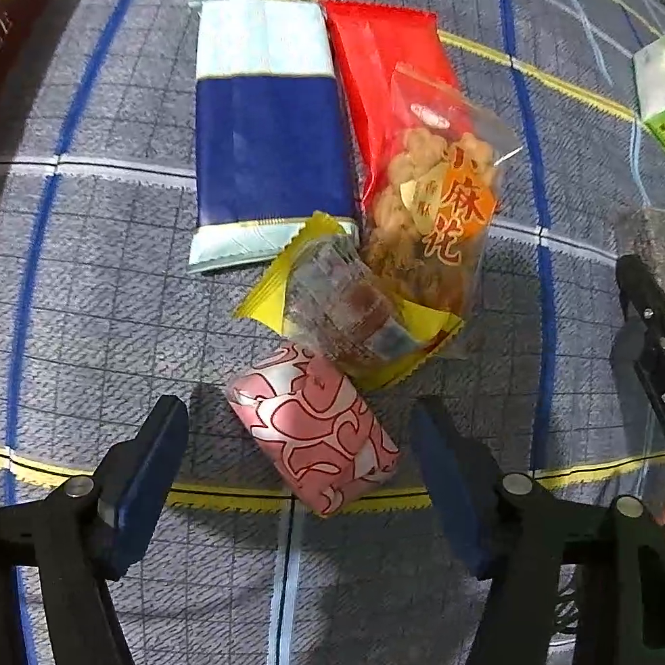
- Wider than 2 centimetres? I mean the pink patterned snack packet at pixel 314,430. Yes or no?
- yes
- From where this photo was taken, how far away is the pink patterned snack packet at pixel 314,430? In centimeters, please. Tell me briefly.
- 11.2 centimetres or so.
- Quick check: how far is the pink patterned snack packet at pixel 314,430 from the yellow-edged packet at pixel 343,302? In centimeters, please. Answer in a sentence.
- It comes to 3.7 centimetres.
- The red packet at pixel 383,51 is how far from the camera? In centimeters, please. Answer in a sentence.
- I'd say 15.4 centimetres.
